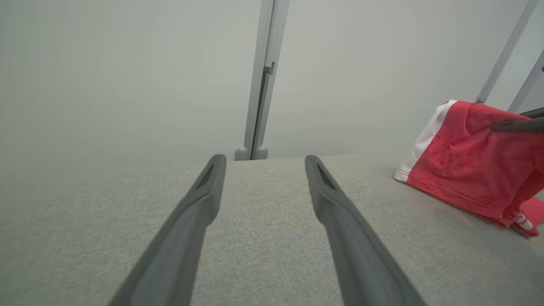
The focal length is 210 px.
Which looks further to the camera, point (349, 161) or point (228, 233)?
point (349, 161)

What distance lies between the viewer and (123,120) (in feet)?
1.642

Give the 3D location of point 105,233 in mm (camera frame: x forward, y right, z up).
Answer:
(194, -159, -82)

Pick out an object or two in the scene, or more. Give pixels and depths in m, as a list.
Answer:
- vertical metal post (256, 91): 0.588 m
- pale wall (127, 64): 0.450 m

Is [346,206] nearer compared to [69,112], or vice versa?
[346,206]

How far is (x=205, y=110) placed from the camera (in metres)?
0.559

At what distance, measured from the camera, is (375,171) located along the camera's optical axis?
1.278ft

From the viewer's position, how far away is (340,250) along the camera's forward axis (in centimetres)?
6.5

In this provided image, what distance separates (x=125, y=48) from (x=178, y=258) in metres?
0.533

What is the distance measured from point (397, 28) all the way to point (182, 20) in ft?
2.051

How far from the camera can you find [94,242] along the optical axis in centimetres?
18.4

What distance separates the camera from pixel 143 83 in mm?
478

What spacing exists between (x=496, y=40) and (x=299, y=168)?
3.655ft

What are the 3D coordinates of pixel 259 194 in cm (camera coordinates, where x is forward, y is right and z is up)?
(27.9, -1.6, -6.2)

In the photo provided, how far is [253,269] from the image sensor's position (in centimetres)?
18.3

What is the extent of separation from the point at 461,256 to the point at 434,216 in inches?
2.60

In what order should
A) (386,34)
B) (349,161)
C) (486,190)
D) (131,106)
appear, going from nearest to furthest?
(486,190)
(349,161)
(131,106)
(386,34)

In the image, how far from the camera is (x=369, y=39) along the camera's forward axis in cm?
61.9
